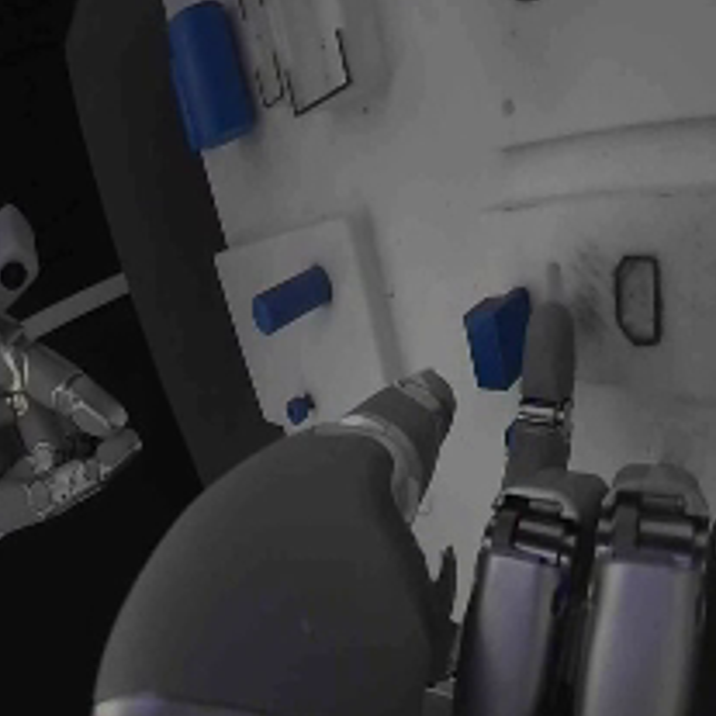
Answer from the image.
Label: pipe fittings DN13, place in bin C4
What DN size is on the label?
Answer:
DN13
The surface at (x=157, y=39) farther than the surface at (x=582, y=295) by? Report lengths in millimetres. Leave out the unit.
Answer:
174
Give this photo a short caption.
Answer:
Robot hand over a pale work surface
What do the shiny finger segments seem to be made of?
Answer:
They look like they are made of metal.
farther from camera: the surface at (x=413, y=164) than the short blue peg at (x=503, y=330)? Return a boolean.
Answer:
True
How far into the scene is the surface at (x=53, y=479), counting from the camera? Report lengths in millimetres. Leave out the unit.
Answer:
245
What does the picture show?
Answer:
A robotic hand reaches over a pale surface holding several blue pieces, with another robotic hand at the left against a dark background.
